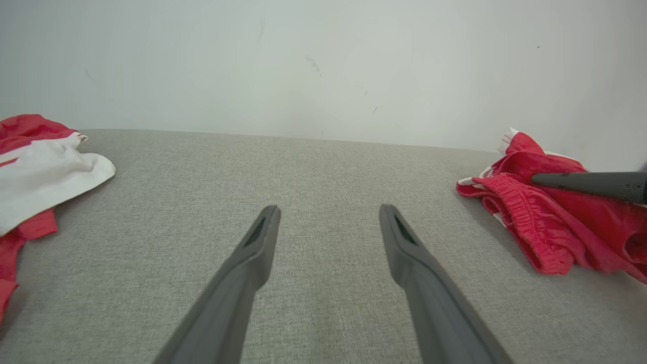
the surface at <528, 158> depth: 9.3 in
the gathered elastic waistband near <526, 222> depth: 8.3 in
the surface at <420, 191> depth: 11.1 in
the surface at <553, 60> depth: 23.7 in
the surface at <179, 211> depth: 8.3 in
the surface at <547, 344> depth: 6.3 in
